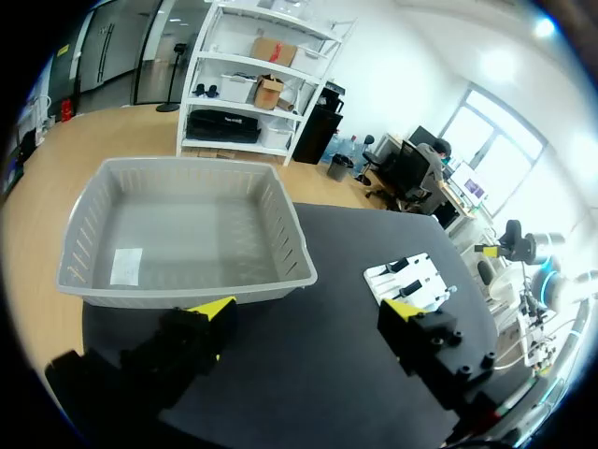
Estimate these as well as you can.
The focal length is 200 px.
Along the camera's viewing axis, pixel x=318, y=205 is 462 mm out.
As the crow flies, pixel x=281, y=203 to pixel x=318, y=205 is 169 mm.
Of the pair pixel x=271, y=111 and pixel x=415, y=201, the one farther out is pixel x=415, y=201.
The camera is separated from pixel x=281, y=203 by 307 mm.
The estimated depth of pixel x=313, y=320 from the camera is 262 mm.
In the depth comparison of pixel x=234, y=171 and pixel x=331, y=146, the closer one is pixel x=234, y=171.
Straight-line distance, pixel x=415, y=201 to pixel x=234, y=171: 2069 mm.
